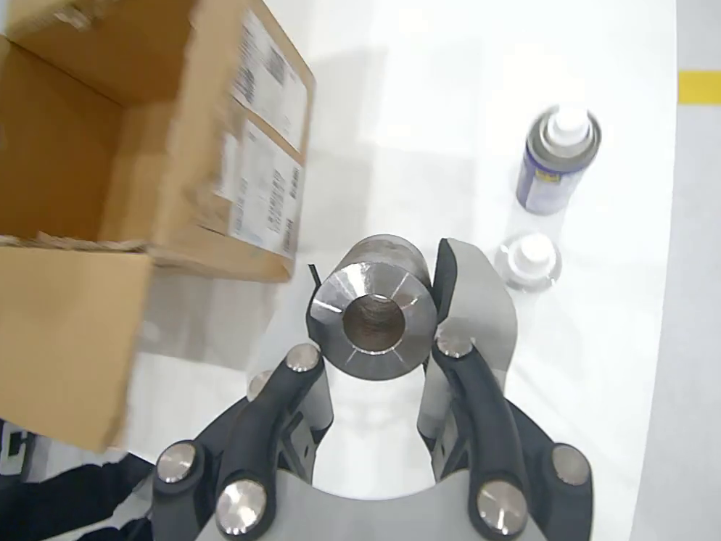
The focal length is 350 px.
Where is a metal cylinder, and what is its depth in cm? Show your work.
Position in the image: (374, 314)
Edges: (312, 321), (431, 297)
Size in pixels = sqrt((431 - 312)^2 + (321 - 297)^2) = 121 px
True size: about 3.4 cm
Distance = focal length * true size / size in pixels = 350 * 3.4 / 121 = 9.8 cm
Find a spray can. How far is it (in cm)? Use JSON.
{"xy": [557, 162], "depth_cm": 21.8}
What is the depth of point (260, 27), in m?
0.290
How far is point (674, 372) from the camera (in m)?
0.692
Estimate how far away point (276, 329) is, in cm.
9.9
